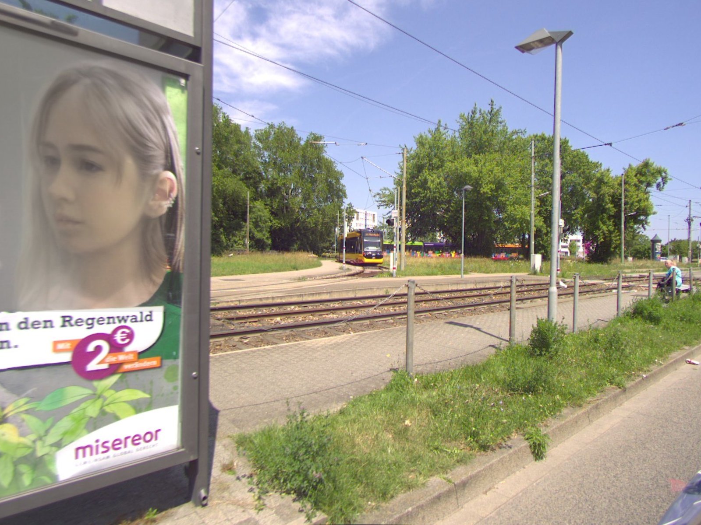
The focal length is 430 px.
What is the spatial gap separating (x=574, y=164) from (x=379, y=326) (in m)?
63.7

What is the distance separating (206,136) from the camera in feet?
7.11

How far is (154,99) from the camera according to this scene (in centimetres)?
200

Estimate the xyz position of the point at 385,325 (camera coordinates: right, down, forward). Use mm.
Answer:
(744, 1266, 9063)

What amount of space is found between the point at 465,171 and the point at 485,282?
3826 centimetres

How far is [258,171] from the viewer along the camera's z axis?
7770 cm

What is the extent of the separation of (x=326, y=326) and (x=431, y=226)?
2066 inches

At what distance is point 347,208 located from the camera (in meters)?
79.9

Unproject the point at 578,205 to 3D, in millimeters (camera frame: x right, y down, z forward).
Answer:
(34792, -8281, 65272)

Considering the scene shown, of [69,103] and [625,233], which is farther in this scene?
[625,233]

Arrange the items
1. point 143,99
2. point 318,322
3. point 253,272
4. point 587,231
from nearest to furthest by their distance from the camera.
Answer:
1. point 143,99
2. point 318,322
3. point 253,272
4. point 587,231

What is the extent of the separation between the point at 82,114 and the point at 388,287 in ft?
44.5

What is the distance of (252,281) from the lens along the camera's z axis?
17986 millimetres

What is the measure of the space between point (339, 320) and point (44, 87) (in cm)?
753

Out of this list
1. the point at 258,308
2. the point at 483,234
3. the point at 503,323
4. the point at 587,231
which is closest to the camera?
the point at 503,323

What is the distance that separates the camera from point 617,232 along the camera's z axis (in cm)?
5217

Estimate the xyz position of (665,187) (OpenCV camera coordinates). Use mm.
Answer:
(40496, -9241, 54684)

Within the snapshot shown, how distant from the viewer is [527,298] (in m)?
14.1

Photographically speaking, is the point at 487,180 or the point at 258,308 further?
the point at 487,180

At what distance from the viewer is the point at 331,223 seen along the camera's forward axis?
7729cm

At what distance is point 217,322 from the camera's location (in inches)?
322

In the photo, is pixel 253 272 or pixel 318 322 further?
pixel 253 272

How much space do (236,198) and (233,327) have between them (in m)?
62.1
